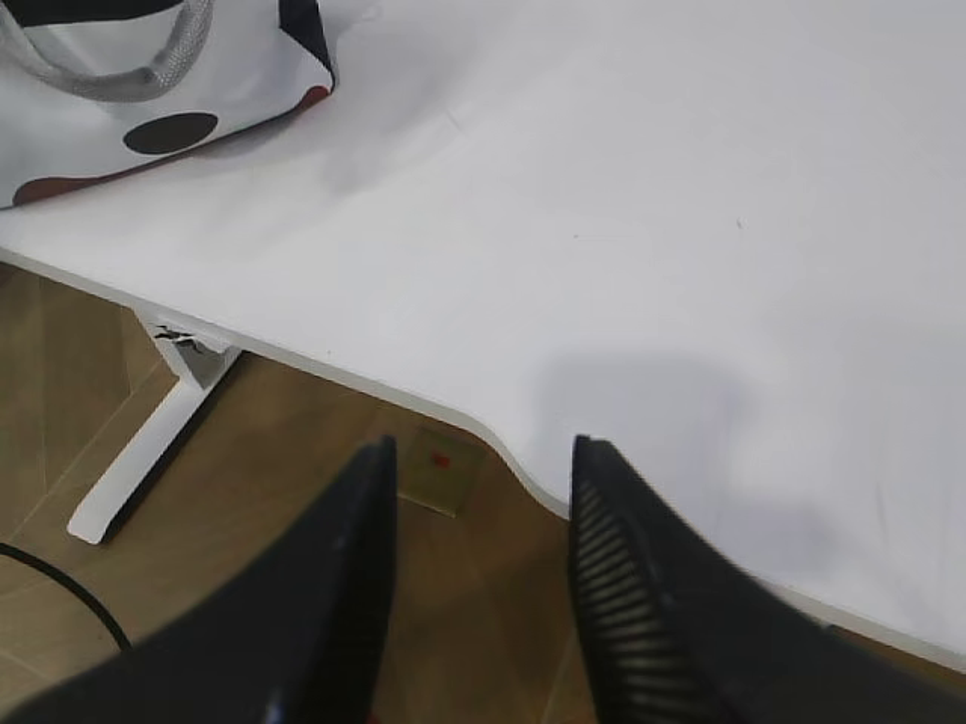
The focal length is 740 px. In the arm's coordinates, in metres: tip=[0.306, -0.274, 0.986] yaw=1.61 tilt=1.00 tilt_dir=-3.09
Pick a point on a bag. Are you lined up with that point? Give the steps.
Bag: pixel (115, 86)
Where the gripper would land, going straight down: (482, 673)
Error right in the picture ≈ -0.168 m
Error up in the picture ≈ 0.249 m
Picture right, in the arm's axes = (cos(yaw), sin(yaw)) = (cos(1.61), sin(1.61)) = (-0.039, 0.999)
Picture up, in the arm's axes = (-sin(yaw), cos(yaw)) = (-0.999, -0.039)
Move = error right · picture right + error up · picture up = -0.168 · (-0.039, 0.999) + 0.249 · (-0.999, -0.039) = (-0.242, -0.178) m
Goal = tip + move = (0.306, -0.274) + (-0.242, -0.178) = (0.064, -0.452) m
Length of the move = √((-0.242)² + (-0.178)²) = 0.300 m
Lined up (within 0.02 m)? 0.300 ≥ 0.02, so no
